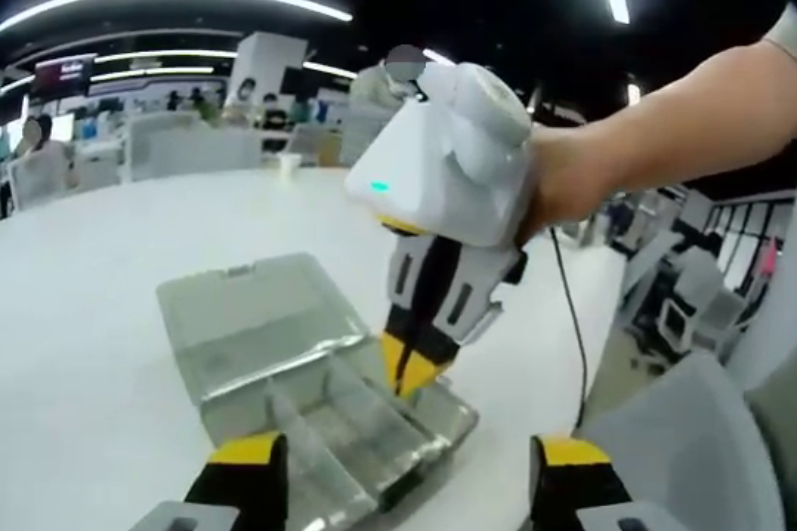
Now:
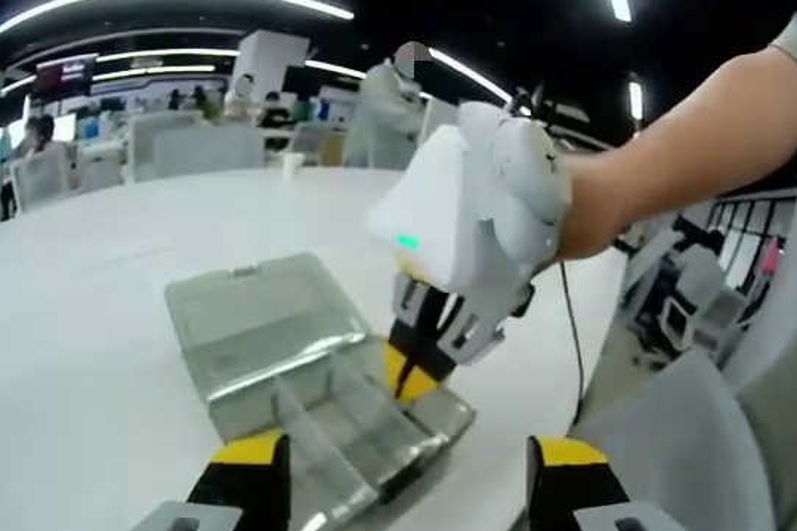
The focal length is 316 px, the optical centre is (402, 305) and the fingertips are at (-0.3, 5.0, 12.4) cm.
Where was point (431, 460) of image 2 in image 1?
[432, 466]
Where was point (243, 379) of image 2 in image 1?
[236, 381]
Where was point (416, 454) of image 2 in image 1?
[416, 460]
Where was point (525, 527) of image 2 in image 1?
[528, 528]
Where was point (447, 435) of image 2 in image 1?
[448, 439]
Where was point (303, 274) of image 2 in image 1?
[300, 274]
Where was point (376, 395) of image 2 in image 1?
[374, 398]
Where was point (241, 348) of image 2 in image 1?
[234, 349]
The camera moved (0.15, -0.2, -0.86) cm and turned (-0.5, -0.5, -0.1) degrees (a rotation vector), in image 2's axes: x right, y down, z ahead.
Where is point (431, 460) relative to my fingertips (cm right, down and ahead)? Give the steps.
Match in image 1: (432, 466)
Lens distortion: too large to triangulate
Estimated depth ~ 19.3 cm
Right of the camera ~ 1.9 cm
Down from the camera ~ 10.4 cm
Offset = (right, down, depth) - fingertips = (1.9, 10.4, 19.3) - (-0.3, 5.0, 12.4) = (2.2, 5.4, 6.9) cm
Is that point where the fingertips would close? no
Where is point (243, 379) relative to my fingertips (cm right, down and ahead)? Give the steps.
Match in image 1: (236, 381)
Lens distortion: too large to triangulate
Estimated depth ~ 21.3 cm
Right of the camera ~ -12.1 cm
Down from the camera ~ 5.6 cm
Offset = (right, down, depth) - fingertips = (-12.1, 5.6, 21.3) - (-0.3, 5.0, 12.4) = (-11.8, 0.6, 8.9) cm
Is that point where the fingertips would close? no
